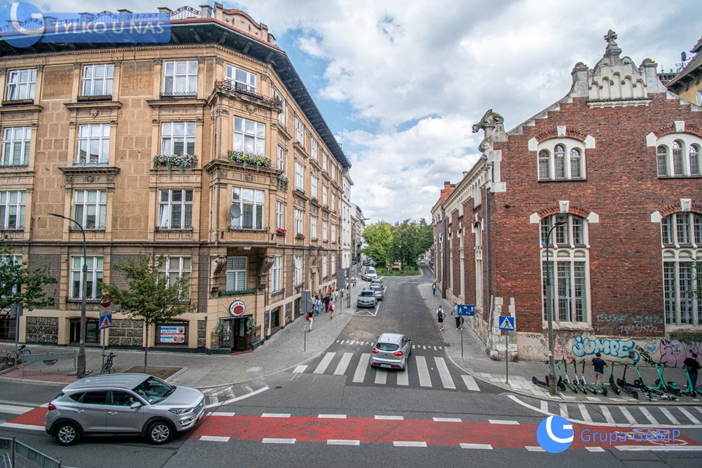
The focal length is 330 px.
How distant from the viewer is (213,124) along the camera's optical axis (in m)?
18.4

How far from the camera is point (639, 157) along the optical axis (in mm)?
17000

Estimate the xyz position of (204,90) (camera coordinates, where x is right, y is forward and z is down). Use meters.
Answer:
(-8.16, 18.54, -8.00)

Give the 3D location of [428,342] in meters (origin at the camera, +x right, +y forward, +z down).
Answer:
(4.81, 20.71, 6.78)

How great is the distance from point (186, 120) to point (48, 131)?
8.62 m

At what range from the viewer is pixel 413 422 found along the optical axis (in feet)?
34.3

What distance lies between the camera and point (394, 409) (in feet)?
37.5

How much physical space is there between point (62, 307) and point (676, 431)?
27904 mm

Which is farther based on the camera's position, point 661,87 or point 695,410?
point 661,87

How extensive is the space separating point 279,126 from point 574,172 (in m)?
17.4

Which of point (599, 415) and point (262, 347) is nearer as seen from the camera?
point (599, 415)

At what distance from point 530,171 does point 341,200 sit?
99.6ft

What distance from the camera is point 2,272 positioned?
15.2m

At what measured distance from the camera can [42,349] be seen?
18.3 metres

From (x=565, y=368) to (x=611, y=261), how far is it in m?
6.20

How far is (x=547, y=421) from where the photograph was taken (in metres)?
10.8

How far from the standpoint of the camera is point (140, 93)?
62.4 feet

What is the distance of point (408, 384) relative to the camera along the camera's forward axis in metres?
13.8

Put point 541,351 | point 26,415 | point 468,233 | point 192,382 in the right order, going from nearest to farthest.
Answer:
1. point 26,415
2. point 192,382
3. point 541,351
4. point 468,233

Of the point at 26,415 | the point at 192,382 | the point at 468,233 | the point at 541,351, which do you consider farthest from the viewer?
the point at 468,233

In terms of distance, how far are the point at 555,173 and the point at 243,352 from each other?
63.3 feet

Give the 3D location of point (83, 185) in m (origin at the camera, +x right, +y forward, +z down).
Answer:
(-15.21, 19.01, -2.77)
